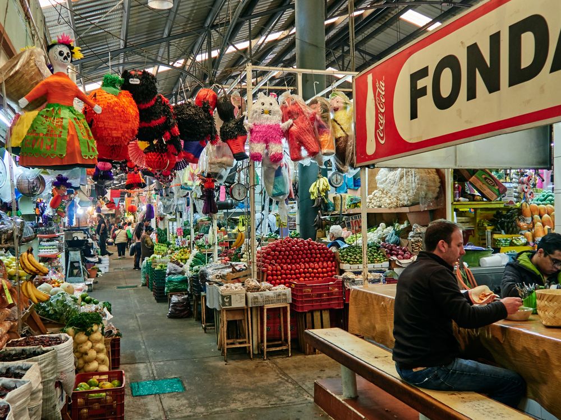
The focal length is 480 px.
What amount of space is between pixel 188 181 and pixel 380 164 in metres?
6.79

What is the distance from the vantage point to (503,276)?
151 inches

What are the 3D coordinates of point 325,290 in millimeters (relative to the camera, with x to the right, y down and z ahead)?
(617, 1122, 6688)

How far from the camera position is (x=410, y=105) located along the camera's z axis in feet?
11.2

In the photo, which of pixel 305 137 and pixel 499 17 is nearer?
pixel 499 17

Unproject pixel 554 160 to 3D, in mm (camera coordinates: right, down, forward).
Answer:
(2969, -538, 5234)

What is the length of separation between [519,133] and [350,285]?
3011 mm

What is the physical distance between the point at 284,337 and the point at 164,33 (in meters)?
8.64

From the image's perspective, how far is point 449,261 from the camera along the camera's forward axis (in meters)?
3.04

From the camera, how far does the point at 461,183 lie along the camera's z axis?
236 inches

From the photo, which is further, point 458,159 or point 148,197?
point 148,197

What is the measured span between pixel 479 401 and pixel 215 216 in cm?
756

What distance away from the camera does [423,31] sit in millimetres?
14312

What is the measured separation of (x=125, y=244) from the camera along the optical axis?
22.9 m

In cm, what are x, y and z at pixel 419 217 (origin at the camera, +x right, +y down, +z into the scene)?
(195, 11, 678)

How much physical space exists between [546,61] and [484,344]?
178 centimetres

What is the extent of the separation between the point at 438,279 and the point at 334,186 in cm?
633

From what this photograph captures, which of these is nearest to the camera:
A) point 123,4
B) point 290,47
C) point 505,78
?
point 505,78

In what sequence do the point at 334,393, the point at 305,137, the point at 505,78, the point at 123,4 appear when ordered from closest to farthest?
the point at 505,78 < the point at 334,393 < the point at 305,137 < the point at 123,4

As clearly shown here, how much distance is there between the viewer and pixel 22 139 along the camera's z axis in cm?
373

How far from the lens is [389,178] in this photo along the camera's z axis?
7.24 metres

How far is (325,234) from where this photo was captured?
966 centimetres

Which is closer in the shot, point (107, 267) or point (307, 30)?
point (307, 30)
